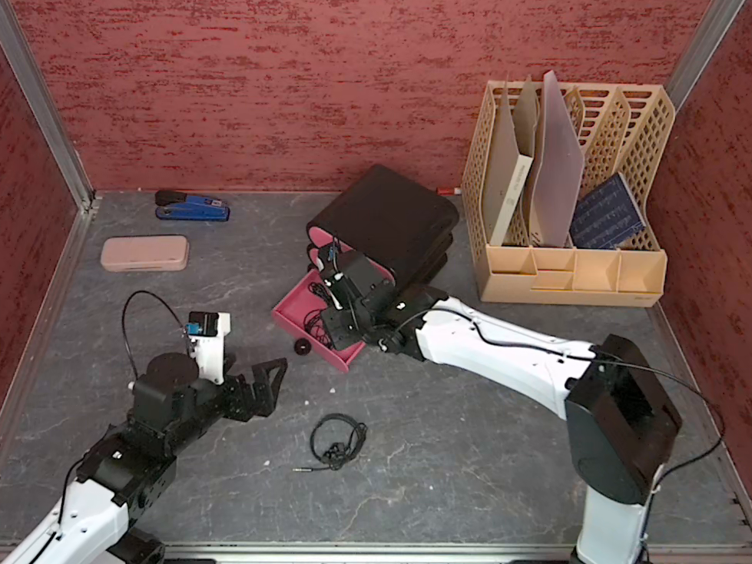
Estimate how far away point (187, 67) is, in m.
1.023
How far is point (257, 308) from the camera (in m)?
1.045
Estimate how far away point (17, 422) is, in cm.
92.8
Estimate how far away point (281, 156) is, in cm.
118.7
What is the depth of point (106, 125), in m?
1.135
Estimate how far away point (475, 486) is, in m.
0.852
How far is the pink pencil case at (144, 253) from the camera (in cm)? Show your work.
Edges: (101, 253), (187, 253)
Real size ≈ 17.3 cm
Size in pixels = 187 − 101 = 86 px
Focal length ≈ 560 px
Depth = focal length × real size ÷ size in pixels = 560 × 17.3 ÷ 86 = 112.7 cm
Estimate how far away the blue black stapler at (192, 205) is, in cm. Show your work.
Edges: (156, 205), (228, 205)
Real size ≈ 15.2 cm
Size in pixels = 228 − 156 = 72 px
Depth = focal length × real size ÷ size in pixels = 560 × 15.2 ÷ 72 = 118.2 cm
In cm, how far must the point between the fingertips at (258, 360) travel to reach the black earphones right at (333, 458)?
20.5
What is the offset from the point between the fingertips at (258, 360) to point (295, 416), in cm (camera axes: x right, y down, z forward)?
4.8, 11.2, 10.4
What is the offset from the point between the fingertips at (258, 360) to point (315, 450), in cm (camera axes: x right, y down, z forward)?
8.1, 15.6, 6.9
